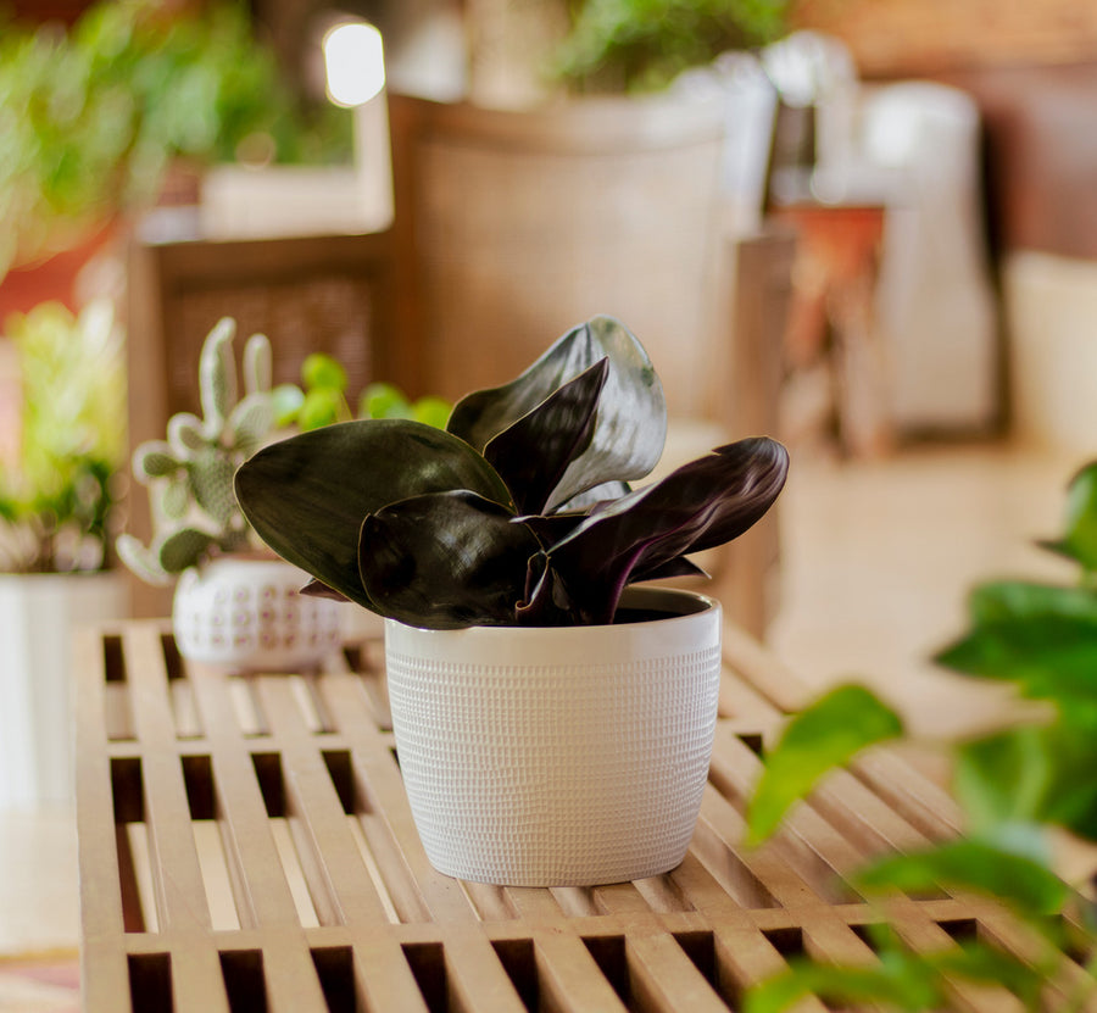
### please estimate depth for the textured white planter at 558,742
Around 43.2 in.

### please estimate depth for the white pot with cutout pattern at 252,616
Around 57.2 in.

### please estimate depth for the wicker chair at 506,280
Around 100.0 in.

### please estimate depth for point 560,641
Around 43.0 in.

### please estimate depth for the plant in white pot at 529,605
Around 43.1 in.

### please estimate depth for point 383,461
Around 43.1 in.

